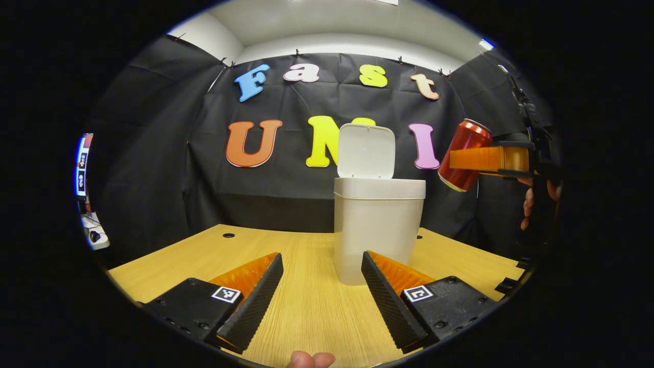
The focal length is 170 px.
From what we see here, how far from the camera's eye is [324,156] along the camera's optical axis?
72.1 cm

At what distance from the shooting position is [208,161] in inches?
26.46

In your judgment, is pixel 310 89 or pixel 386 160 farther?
pixel 310 89

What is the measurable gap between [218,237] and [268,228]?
250 mm

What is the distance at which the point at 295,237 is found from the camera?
2.069 ft

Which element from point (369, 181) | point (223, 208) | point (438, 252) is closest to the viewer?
point (369, 181)

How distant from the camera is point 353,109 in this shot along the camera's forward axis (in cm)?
73.8

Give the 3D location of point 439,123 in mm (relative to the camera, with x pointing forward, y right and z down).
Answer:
(719, 669, -421)

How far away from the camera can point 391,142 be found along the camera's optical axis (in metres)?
0.452

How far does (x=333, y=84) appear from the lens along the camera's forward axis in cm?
73.6

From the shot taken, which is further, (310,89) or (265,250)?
(310,89)

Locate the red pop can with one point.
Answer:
[469,138]

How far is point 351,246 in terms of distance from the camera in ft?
0.964

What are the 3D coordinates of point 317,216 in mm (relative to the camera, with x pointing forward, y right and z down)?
(714, -33, 148)

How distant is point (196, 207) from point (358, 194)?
84.3 centimetres

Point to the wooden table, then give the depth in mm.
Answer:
(306, 306), 231 mm

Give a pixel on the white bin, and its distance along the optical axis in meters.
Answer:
[378, 230], 0.289 meters

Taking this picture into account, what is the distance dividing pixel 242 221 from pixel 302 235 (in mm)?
303

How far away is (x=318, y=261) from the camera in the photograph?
1.421 feet

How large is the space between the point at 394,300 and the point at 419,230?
0.829m
